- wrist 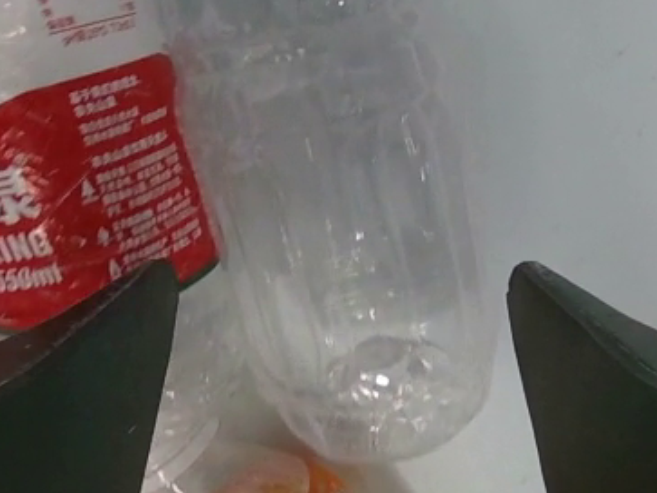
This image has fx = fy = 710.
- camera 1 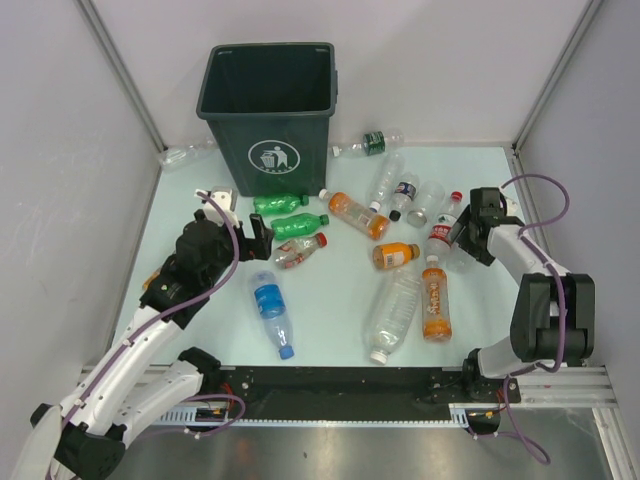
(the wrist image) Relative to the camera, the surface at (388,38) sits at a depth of 18.2cm.
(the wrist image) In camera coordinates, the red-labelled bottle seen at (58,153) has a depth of 14.4cm.
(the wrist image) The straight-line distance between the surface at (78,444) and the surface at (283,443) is 13.6cm.
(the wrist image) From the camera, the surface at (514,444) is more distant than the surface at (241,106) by 3.2cm.
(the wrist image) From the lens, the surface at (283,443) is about 23.0cm away.
